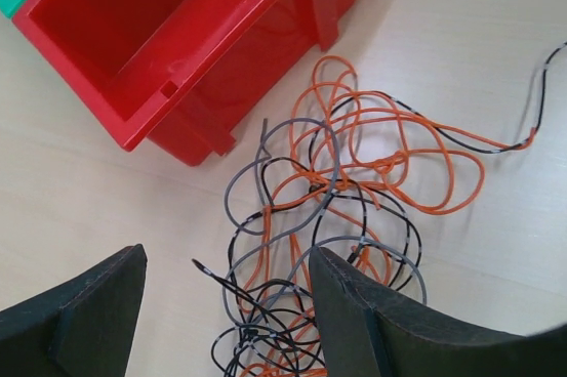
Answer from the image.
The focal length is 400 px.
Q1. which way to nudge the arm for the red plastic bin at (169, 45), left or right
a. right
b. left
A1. b. left

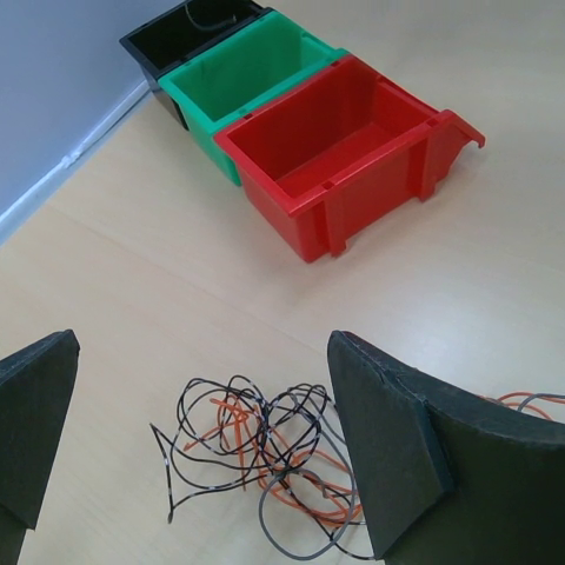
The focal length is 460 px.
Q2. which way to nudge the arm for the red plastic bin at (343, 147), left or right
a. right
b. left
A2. a. right

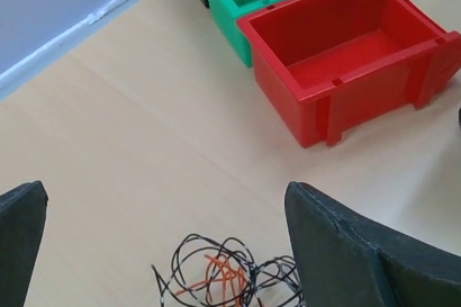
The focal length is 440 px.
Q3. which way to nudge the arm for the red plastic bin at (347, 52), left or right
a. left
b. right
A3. b. right

